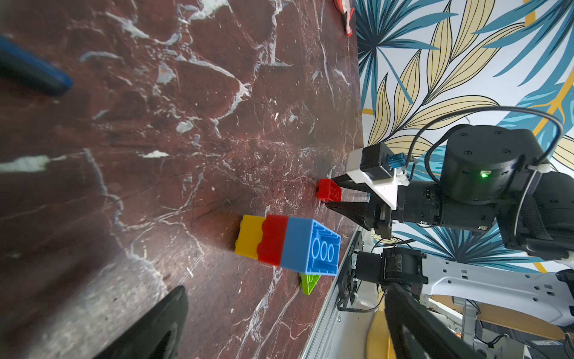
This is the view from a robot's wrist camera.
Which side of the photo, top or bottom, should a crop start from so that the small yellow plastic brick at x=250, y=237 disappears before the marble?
Bottom.

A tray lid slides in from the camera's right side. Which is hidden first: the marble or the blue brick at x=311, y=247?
The blue brick.

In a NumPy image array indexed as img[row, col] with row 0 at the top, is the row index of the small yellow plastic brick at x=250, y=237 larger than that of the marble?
Yes.

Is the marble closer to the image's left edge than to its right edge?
Yes.

